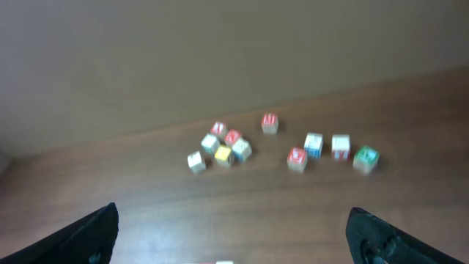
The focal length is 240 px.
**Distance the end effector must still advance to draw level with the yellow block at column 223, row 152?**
37.6cm

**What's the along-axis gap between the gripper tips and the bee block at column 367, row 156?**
28.7cm

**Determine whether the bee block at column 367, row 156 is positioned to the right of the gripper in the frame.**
Yep

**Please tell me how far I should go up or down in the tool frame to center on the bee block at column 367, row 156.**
14.0cm down

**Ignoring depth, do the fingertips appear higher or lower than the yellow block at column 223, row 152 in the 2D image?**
Lower

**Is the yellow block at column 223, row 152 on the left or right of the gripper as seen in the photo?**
Left

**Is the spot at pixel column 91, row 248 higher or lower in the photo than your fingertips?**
Lower

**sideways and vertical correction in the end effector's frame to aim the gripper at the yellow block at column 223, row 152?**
2.1cm left / 18.4cm down

